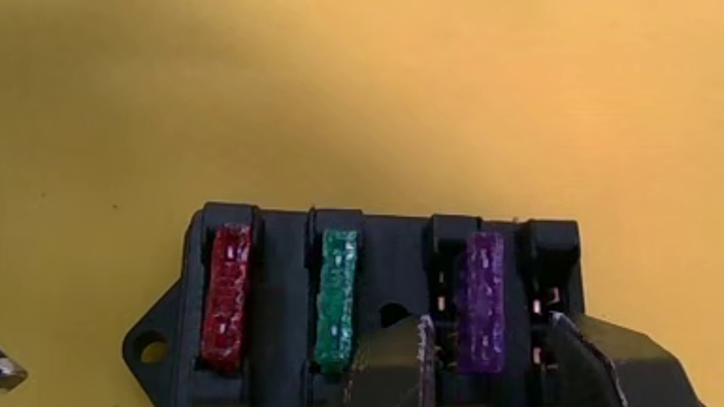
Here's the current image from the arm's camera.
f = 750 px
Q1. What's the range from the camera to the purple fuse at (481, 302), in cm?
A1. around 11.7 cm

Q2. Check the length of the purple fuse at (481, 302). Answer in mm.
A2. around 23 mm

